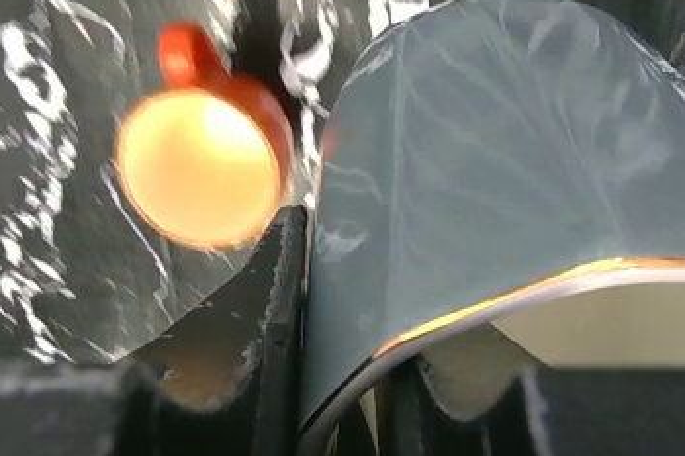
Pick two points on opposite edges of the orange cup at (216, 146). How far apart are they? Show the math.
Actual size ≈ 6.2 cm
Opposite edges: (132, 110), (286, 177)
Size in pixels = √((286 - 132)² + (177 - 110)²) = 168 px
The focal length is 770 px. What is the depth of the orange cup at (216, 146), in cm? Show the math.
Distance = focal length · actual size / size in pixels = 770 · 6.2 / 168 = 28.4 cm
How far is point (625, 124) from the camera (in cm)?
10.4
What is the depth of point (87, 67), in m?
0.34
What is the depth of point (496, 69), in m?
0.12
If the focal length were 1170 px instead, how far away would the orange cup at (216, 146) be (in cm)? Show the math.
Distance = focal length · actual size / size in pixels = 1170 · 6.2 / 168 = 43.2 cm
